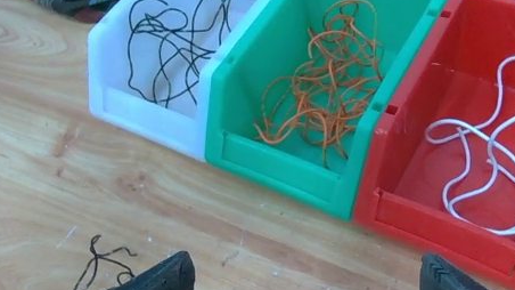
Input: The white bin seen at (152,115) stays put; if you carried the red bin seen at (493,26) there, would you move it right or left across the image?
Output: Left
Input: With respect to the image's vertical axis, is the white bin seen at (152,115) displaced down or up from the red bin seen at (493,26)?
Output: Down
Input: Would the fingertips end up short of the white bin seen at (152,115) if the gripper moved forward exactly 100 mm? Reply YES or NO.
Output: YES
